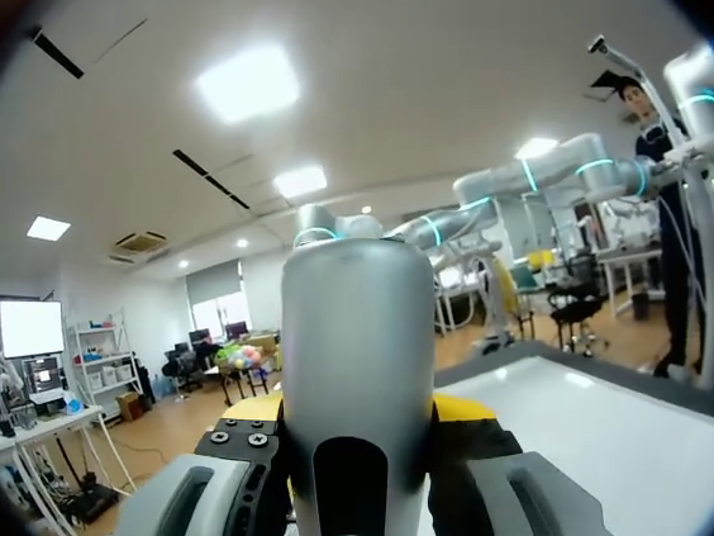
Tell me the distance between the camera and the surface at <271, 151>. Report lengths in meters.
=> Approximately 2.45 m.
Which is nearer to the camera, would you say: the surface at <446, 262> or the surface at <538, 441>?
=> The surface at <538, 441>.
Tell me how far into the scene the surface at <332, 123> sits, measured from the camera. Report lengths in meters.
=> Approximately 2.27 m.
Can you tell how far the surface at <247, 84> is from the camera? Report lengths in meters.
=> Approximately 1.40 m.
does the surface at <355, 412> exceed 0.03 m in distance from the camera
=> Yes.
